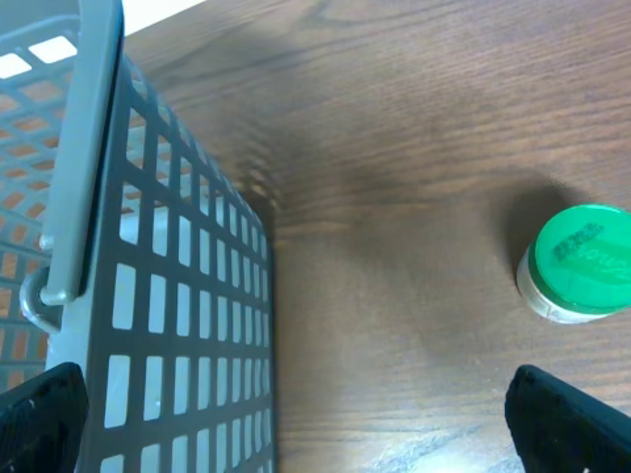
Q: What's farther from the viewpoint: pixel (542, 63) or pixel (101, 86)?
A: Pixel (542, 63)
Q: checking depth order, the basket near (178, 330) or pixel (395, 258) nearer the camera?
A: The basket near (178, 330)
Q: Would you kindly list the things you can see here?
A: Plastic basket, small lidded container, wooden surface, gripper tips
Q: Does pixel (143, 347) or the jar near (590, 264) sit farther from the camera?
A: The jar near (590, 264)
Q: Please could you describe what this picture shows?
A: A grey-blue plastic basket with a grid of holes stands on a brown wooden surface, with a small green-lidded container to its right and two dark gripper tips at the lower edges.
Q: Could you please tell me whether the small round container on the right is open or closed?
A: It is closed, with its lid on.
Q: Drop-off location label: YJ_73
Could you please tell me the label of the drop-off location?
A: YJ_73
